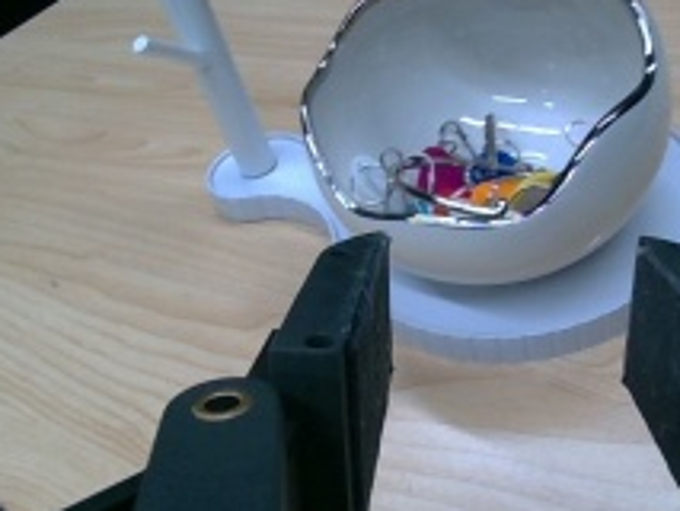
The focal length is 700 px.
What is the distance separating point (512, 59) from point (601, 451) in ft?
0.56

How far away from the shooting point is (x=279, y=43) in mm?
524

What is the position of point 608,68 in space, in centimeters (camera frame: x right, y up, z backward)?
(10.5, 7.4, -26.1)

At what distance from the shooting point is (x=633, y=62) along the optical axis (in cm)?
23.8

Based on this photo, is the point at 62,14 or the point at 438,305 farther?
the point at 62,14

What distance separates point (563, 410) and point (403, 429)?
0.194 ft

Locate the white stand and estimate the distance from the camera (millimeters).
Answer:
(256,180), 377 millimeters

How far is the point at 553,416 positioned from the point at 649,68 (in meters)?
0.12

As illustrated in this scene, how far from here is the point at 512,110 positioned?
0.30m

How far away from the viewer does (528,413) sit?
243 mm

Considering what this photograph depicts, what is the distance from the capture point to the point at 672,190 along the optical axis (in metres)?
0.28

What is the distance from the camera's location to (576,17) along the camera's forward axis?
0.26 metres

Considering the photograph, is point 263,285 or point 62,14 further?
point 62,14

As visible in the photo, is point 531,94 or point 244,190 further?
point 244,190

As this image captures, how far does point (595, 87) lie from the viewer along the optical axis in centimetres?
27.1

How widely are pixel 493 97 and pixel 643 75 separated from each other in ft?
0.29

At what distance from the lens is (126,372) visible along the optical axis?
324 mm

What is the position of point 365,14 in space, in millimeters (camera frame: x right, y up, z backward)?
(11, 96, -279)
